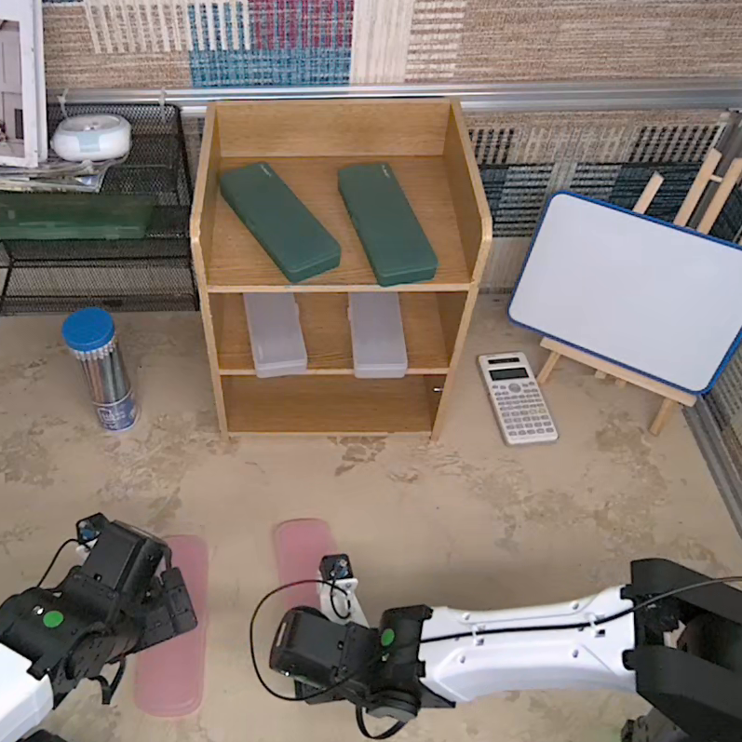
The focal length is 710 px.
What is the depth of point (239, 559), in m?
0.942
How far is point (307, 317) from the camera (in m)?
0.971
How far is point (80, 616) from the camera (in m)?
0.571
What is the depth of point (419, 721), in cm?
81.3
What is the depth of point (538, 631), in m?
0.517
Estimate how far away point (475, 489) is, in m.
1.005
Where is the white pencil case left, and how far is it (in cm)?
(276, 336), 93.3 cm
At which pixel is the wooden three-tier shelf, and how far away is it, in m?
(327, 248), 0.818 m
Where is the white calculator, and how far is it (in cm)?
(518, 401), 107.6 cm
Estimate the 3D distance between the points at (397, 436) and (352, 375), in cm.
18.1
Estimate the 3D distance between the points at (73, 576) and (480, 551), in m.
0.550
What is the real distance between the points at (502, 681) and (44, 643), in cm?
35.4
